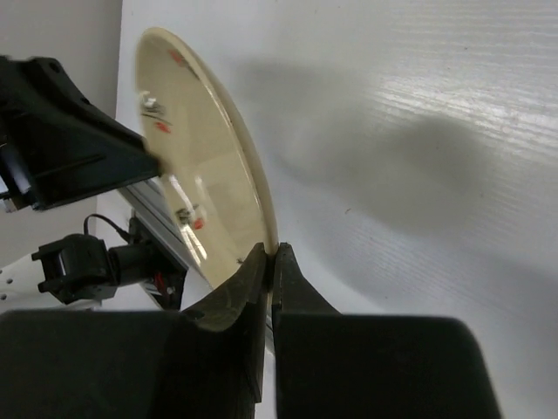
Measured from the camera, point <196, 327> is 4 centimeters away.
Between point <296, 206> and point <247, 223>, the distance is 14 centimeters.
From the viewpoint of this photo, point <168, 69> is 17 centimeters away.
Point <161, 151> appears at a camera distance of 23 centimeters.
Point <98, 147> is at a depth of 23 centimeters.
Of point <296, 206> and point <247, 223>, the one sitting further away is point <296, 206>.
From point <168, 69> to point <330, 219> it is 17 centimeters.
